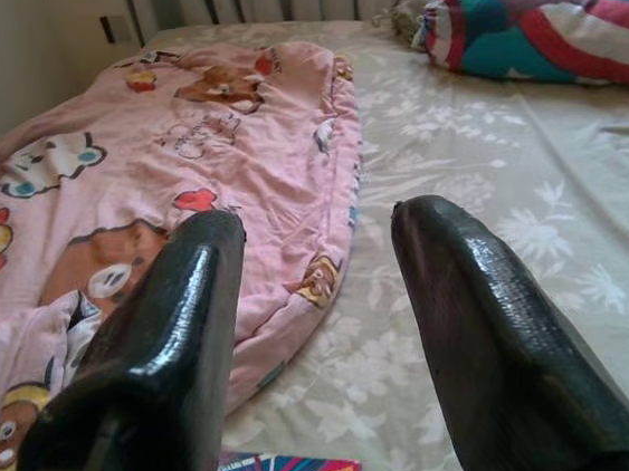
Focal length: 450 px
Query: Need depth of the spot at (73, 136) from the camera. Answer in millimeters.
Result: Around 777 millimeters.
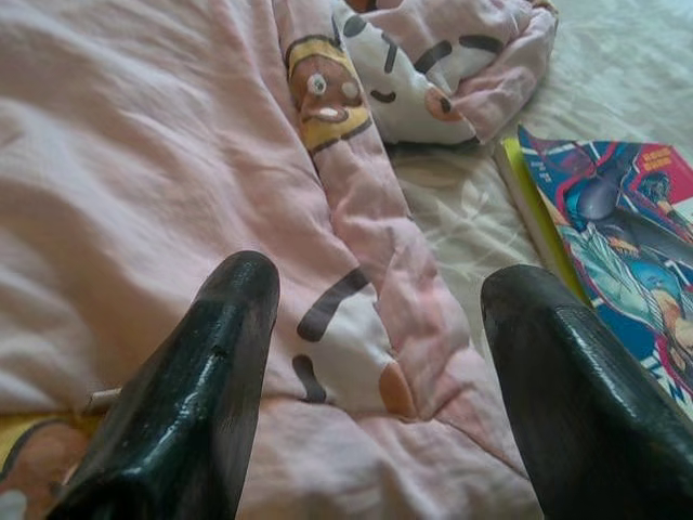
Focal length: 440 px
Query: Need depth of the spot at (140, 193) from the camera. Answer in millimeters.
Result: Around 181 millimeters.
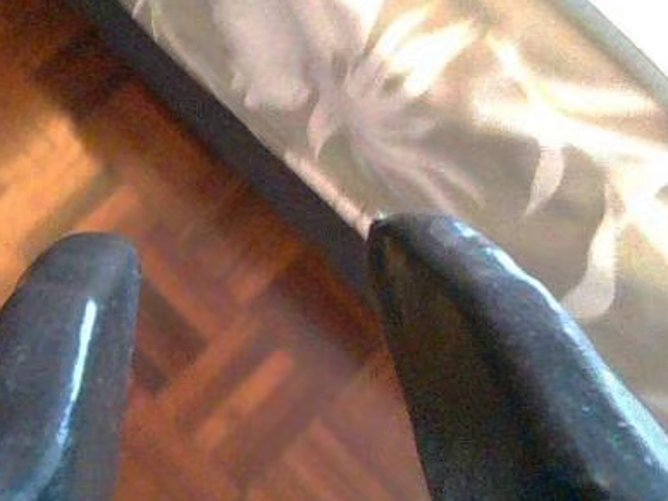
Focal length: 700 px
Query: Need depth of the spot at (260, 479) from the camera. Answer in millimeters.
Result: Around 695 millimeters.
